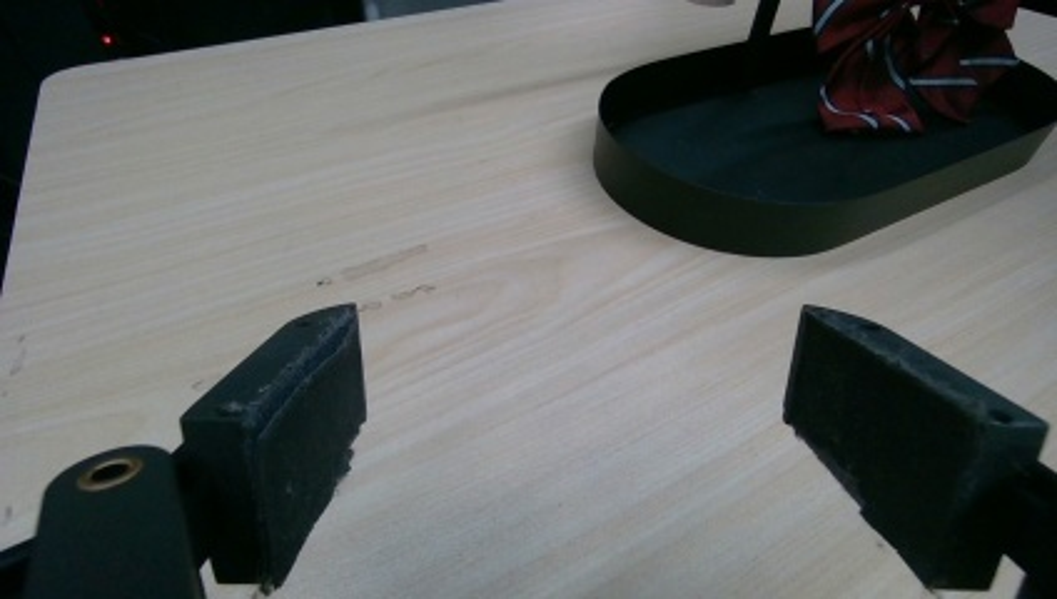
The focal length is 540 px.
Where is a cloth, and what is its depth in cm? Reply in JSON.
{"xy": [923, 51], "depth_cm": 32.9}
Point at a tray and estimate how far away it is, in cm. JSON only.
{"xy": [721, 165], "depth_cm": 30.5}
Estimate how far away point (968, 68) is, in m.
0.328
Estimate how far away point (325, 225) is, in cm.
26.9
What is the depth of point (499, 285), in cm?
24.1
